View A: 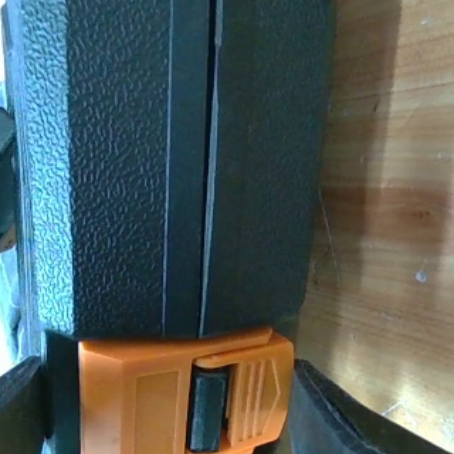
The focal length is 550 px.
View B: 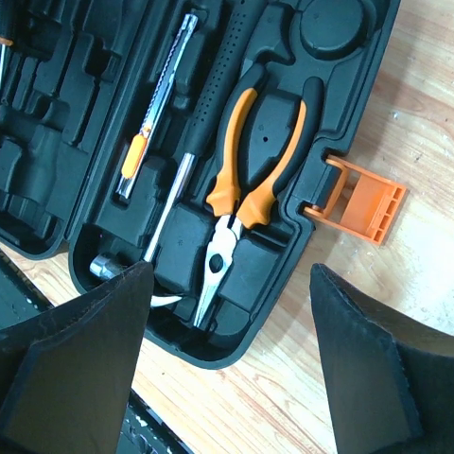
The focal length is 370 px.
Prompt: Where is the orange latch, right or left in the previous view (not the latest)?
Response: Left.

